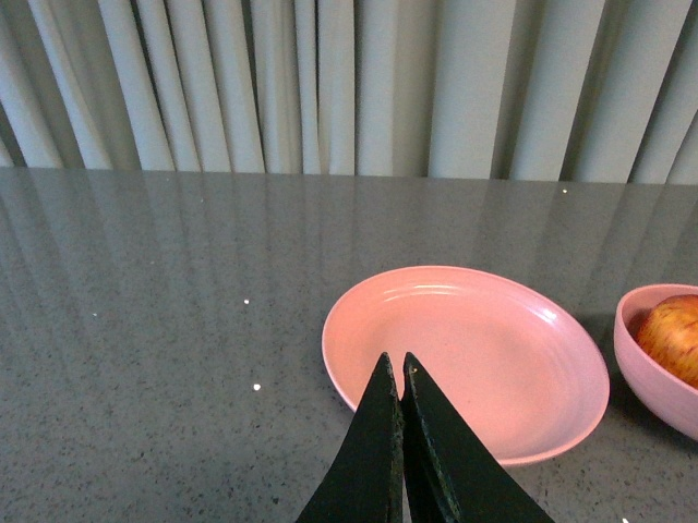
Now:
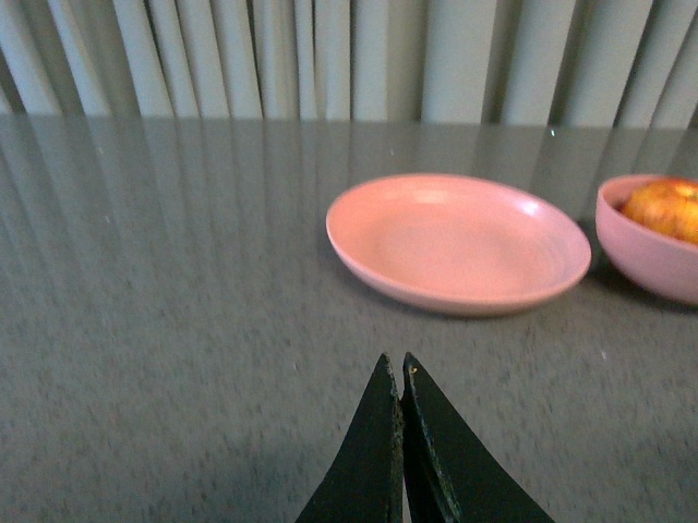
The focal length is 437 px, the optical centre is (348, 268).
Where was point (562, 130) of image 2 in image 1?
[574, 187]
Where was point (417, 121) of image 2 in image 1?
[423, 177]
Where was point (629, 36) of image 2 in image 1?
[645, 93]
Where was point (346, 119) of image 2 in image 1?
[350, 173]
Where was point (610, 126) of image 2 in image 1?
[624, 183]
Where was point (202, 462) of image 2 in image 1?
out of view
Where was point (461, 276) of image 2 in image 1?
[467, 401]
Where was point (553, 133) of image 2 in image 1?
[565, 191]
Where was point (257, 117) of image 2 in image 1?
[260, 171]
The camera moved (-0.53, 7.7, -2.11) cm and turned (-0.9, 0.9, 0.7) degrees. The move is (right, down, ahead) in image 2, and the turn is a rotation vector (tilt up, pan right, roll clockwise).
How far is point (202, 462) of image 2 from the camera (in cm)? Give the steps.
Same point in image 1: out of view, so can't triangulate
Depth ≈ 18.8 cm
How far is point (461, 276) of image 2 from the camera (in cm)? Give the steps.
Same point in image 1: (467, 401)
Lens distortion: small
Corrected for the turn = (467, 401) rotated by (0.9, -0.9, -0.7) degrees = (461, 392)
Shift in y = 392 - 276 = 116 px
Pixels from centre = 392 - 268 = 124 px
Depth = (focal length · move down - pixels from centre · move ahead) / shift = (437 · 7.7 - 124 · (-2.11)) / 116 = (3364.9 - (-261.64)) / 116 = 3626.54 / 116 = 31.3 cm
